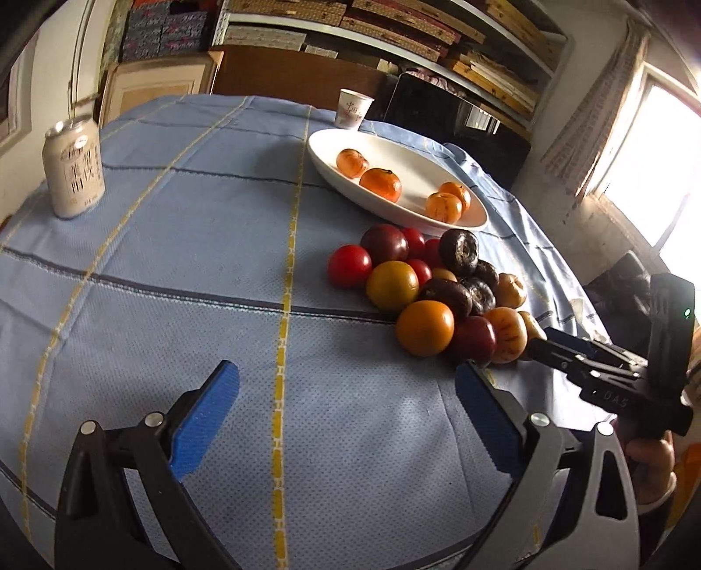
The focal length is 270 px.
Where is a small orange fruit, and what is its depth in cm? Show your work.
Location: (383, 183)
Endpoints: (364, 172), (401, 191)
Size in the image = √((401 − 364)² + (191 − 172)²) = 42 px
Real size ≈ 4.1 cm
Distance from the camera = focal length × real size / size in the image = 270 × 4.1 / 42 = 26.4 cm
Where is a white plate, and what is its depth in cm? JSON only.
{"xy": [419, 175], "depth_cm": 40.3}
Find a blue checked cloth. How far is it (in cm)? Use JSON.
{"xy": [125, 301], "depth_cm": 13.0}
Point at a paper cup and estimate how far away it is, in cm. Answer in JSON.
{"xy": [354, 103], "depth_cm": 44.6}
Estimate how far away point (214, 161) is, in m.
0.27
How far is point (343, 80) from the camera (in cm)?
101.5
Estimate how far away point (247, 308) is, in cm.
16.1
